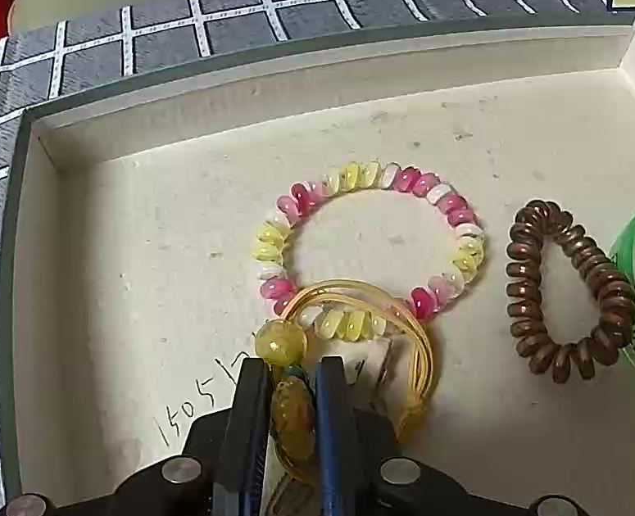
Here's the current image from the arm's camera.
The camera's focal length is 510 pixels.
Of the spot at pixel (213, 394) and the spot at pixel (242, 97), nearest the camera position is the spot at pixel (213, 394).
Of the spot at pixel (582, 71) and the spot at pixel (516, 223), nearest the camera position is the spot at pixel (516, 223).
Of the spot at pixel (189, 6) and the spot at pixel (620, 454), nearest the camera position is the spot at pixel (620, 454).
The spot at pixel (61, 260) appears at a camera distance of 0.152 m.
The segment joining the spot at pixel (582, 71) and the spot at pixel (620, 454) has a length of 0.187 m.
